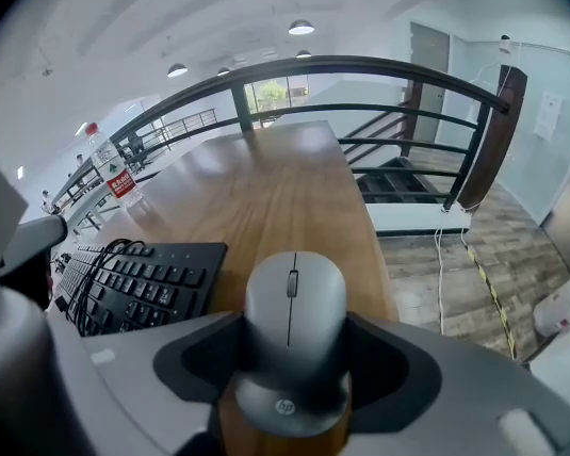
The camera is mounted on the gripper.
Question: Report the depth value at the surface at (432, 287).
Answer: 28.0 inches

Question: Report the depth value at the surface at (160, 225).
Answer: 9.2 inches

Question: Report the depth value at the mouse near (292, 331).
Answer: 2.8 inches

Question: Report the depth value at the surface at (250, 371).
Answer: 2.7 inches

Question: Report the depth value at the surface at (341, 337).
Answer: 2.9 inches

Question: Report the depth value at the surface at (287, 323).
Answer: 2.9 inches

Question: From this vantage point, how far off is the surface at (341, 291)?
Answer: 3.3 inches

